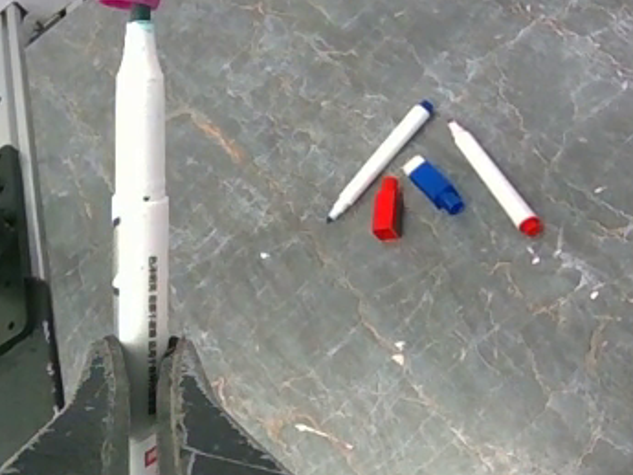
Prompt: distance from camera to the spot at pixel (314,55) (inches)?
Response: 21.0

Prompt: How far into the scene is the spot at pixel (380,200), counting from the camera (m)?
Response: 0.440

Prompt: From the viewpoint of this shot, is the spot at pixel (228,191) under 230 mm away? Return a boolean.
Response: false

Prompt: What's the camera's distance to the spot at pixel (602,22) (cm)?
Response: 44.6

